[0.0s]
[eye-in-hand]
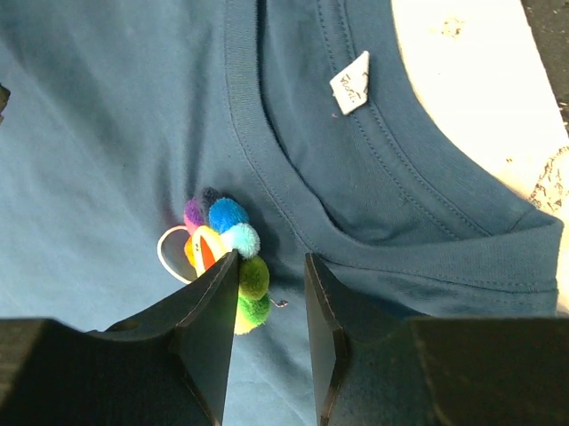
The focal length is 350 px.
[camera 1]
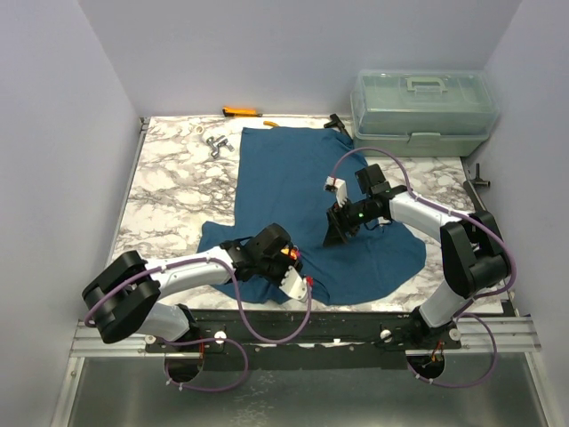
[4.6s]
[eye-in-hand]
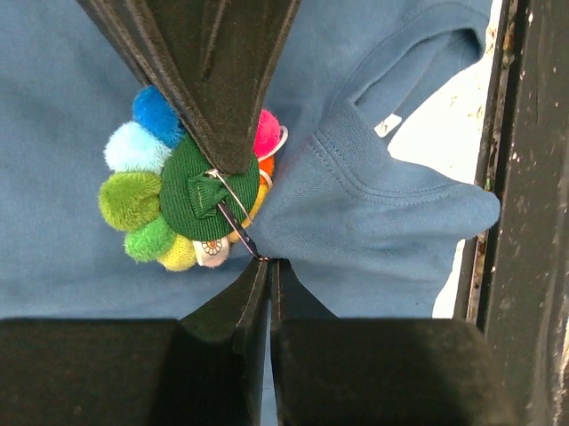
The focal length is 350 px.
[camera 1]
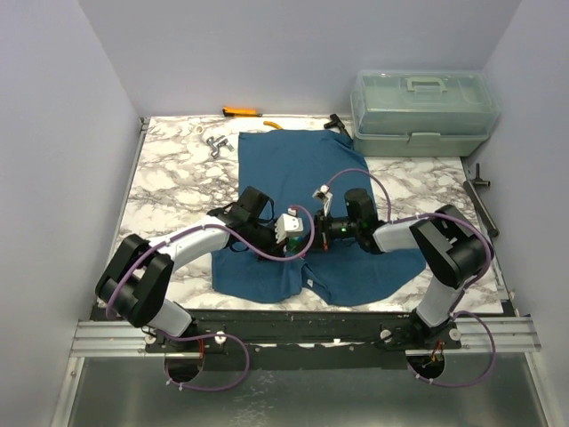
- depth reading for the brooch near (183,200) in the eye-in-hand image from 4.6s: 11.5 cm.
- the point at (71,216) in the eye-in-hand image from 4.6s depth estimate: 17.1 cm.
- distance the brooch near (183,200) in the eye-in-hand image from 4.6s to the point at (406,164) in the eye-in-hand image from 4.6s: 10.3 cm.
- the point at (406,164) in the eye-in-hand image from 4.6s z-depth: 16.1 cm.
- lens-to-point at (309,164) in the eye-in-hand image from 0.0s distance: 14.9 cm.
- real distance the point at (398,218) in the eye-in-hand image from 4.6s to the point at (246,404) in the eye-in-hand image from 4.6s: 11.4 cm.
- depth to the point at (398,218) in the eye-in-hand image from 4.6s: 15.8 cm.
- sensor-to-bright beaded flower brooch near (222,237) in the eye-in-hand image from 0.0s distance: 15.1 cm.
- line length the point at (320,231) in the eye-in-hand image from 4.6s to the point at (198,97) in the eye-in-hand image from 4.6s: 7.4 cm.
